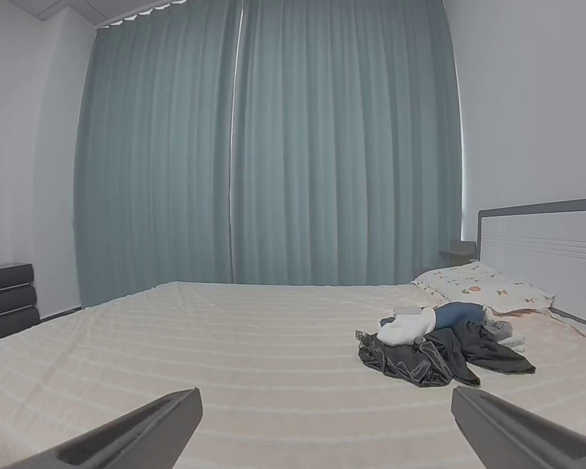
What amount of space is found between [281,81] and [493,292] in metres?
1.961

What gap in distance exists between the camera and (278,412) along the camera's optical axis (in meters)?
0.458

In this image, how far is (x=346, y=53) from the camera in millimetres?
1903

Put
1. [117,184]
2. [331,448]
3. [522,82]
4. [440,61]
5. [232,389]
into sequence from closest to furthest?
[331,448], [232,389], [522,82], [440,61], [117,184]

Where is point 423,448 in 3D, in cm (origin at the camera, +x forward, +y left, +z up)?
(32.7, -19.6, -33.1)

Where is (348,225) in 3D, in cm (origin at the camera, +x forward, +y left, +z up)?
(193.4, -38.8, 6.6)

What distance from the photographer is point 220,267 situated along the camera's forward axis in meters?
2.074

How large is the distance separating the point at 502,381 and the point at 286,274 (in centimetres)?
163.2

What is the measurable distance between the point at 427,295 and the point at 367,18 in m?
2.141

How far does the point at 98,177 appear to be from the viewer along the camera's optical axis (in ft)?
7.407

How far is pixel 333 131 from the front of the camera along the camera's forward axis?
1933 mm

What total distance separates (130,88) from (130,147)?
1.856ft

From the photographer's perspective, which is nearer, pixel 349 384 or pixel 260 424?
pixel 260 424

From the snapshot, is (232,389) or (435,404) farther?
(232,389)

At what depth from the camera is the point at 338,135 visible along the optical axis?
1.930m

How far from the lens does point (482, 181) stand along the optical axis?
1492 mm

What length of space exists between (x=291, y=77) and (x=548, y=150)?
1754 mm

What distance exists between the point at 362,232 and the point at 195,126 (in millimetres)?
1519

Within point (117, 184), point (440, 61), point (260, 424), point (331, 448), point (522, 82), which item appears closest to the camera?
point (331, 448)

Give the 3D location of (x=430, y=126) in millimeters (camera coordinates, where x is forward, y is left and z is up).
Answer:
(1832, -990, 813)

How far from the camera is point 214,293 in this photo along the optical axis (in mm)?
1470

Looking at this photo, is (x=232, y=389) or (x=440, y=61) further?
(x=440, y=61)

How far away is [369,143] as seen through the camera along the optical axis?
1.897 m
